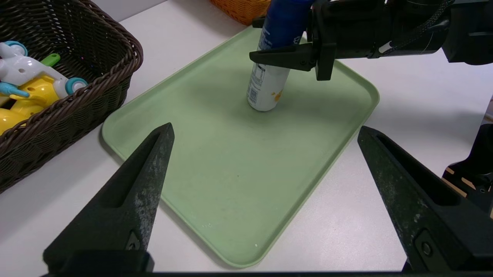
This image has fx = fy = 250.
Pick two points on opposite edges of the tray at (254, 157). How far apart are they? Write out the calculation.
Actual size: about 27.2 cm
Edges: (189, 64), (313, 188)
Size in pixels = sqrt((313 - 189)^2 + (188 - 64)^2) = 175 px
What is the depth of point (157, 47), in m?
0.428
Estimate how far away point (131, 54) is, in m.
0.278
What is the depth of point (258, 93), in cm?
34.6
